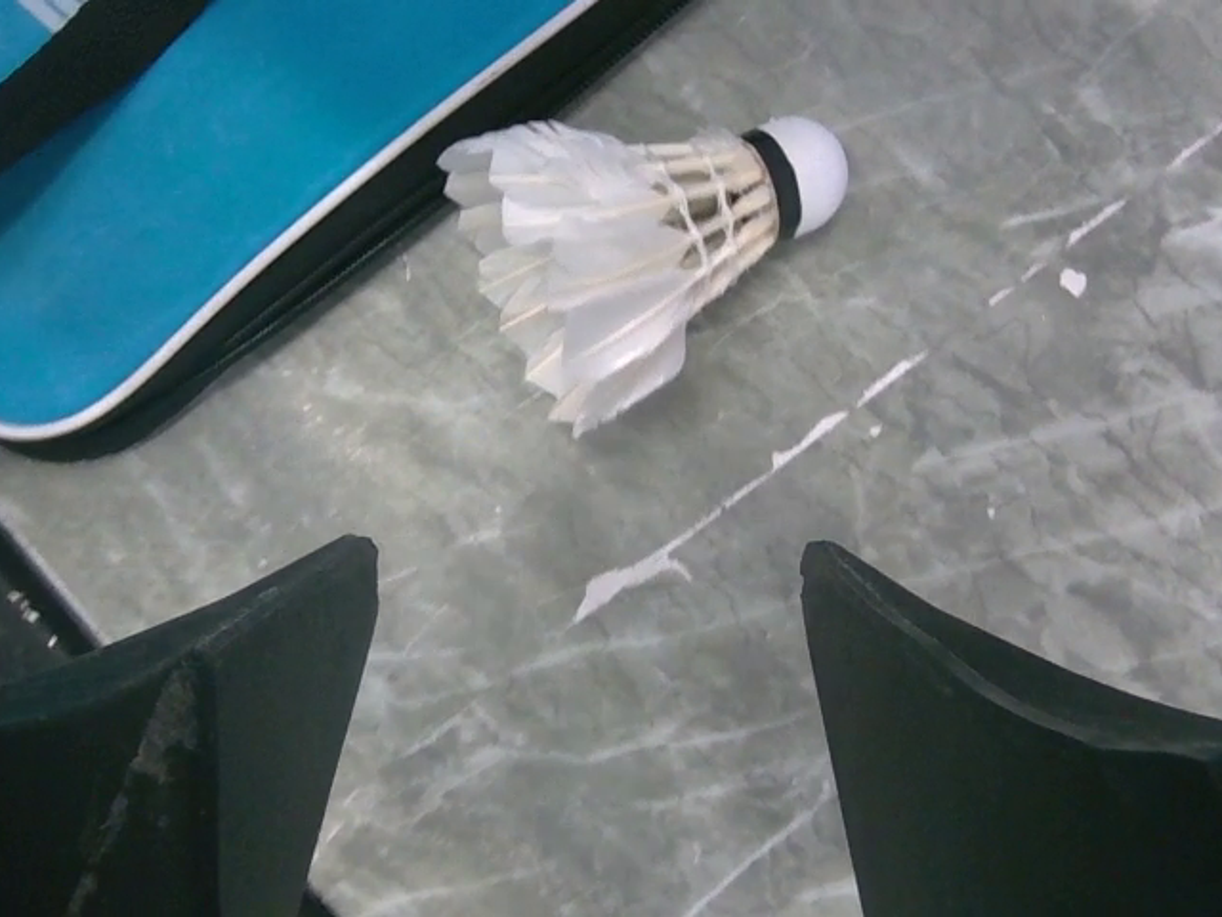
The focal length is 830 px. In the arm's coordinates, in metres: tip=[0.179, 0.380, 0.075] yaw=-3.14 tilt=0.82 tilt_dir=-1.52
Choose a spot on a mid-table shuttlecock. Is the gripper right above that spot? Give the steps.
Mid-table shuttlecock: pixel (615, 228)
Going straight down, the gripper lands at: (607, 514)
Error right in the image ≈ 0.005 m
Error up in the image ≈ 0.062 m
Image right, in the arm's axes = (cos(yaw), sin(yaw)) = (cos(-3.14), sin(-3.14)) = (-1.000, -0.002)
Image up, in the arm's axes = (-sin(yaw), cos(yaw)) = (0.002, -1.000)
Move = error right × image right + error up × image up = 0.005 × (-1.000, -0.002) + 0.062 × (0.002, -1.000) = (-0.005, -0.062) m
Goal = tip + move = (0.179, 0.380) + (-0.005, -0.062) = (0.174, 0.318) m
Distance to move = √((-0.005)² + (-0.062)²) = 0.062 m
Lined up (within 0.02 m)? 0.062 ≥ 0.02, so no
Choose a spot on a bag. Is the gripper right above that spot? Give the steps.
Bag: pixel (98, 172)
Going straight down, the gripper lands at: (607, 514)
Error right in the image ≈ -0.119 m
Error up in the image ≈ 0.082 m
Image right, in the arm's axes = (cos(yaw), sin(yaw)) = (cos(-3.14), sin(-3.14)) = (-1.000, -0.002)
Image up, in the arm's axes = (-sin(yaw), cos(yaw)) = (0.002, -1.000)
Move = error right × image right + error up × image up = -0.119 × (-1.000, -0.002) + 0.082 × (0.002, -1.000) = (0.119, -0.082) m
Goal = tip + move = (0.179, 0.380) + (0.119, -0.082) = (0.298, 0.298) m
Distance to move = √(0.119² + (-0.082)²) = 0.145 m
Lined up (within 0.02 m)? 0.145 ≥ 0.02, so no
